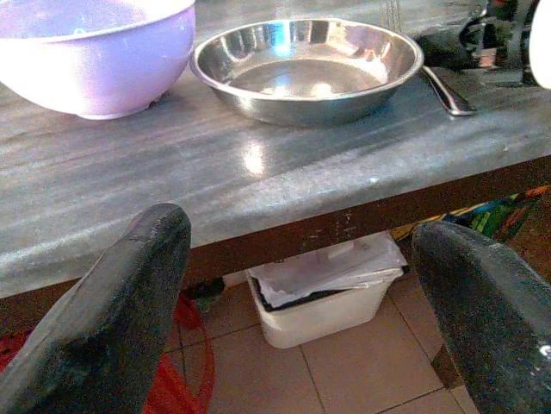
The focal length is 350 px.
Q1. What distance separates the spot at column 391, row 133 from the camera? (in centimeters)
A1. 21.6 centimeters

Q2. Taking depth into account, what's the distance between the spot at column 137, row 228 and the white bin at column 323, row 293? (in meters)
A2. 0.630 meters

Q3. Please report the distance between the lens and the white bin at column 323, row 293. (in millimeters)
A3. 677 millimeters

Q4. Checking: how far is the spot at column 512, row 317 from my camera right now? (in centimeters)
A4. 6.2 centimeters

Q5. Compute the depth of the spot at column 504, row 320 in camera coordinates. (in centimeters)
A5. 6.4 centimeters

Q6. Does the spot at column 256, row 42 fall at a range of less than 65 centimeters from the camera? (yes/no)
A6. yes

